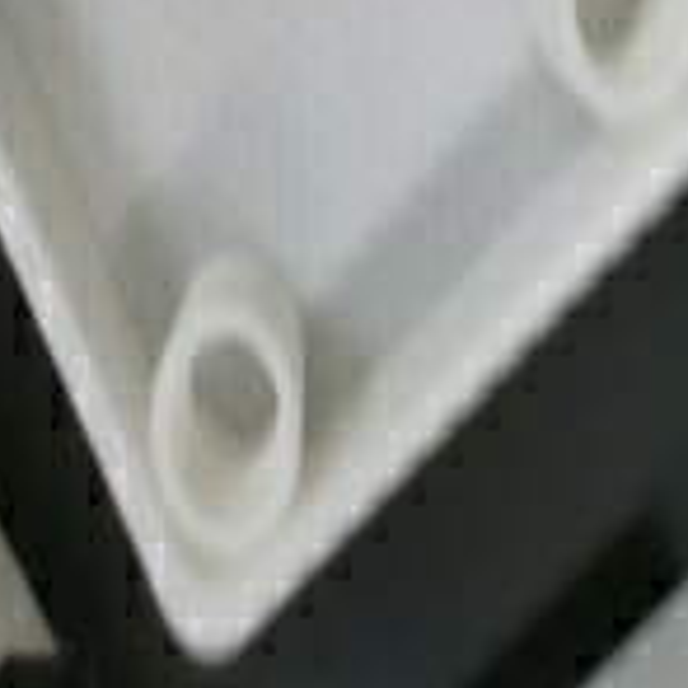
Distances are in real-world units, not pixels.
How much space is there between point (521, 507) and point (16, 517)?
135mm

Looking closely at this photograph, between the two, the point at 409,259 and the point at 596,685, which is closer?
the point at 409,259

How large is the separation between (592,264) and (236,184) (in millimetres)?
88

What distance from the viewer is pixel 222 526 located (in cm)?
18.1

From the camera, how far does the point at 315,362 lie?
19.1 cm

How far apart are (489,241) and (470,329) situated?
0.045ft

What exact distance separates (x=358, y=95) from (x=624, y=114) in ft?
0.21

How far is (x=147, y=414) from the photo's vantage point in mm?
184

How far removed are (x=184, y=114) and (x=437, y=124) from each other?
6.2 centimetres

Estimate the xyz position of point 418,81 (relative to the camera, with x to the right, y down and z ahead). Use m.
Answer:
(0.018, -0.036, 0.178)

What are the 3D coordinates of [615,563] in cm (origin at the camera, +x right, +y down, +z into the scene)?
(7.5, 3.4, 20.4)

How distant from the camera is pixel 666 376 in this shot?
0.638 ft

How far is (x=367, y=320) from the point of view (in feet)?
0.62

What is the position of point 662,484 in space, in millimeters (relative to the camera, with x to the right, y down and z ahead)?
(86, 21, 200)

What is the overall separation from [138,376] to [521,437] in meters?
0.10

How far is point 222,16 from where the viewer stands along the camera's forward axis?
17.5 cm

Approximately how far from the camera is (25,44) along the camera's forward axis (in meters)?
0.18

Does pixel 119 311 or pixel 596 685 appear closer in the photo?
pixel 119 311

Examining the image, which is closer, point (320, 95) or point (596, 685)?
point (320, 95)

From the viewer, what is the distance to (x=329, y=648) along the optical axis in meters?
0.21

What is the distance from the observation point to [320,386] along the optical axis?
193 mm
